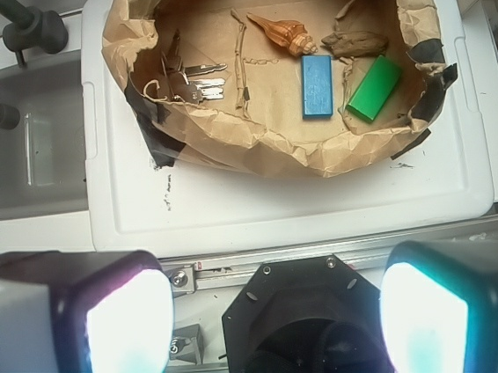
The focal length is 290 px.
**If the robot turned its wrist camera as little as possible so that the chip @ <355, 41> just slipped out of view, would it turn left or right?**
left

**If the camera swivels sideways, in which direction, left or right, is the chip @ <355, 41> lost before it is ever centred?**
left

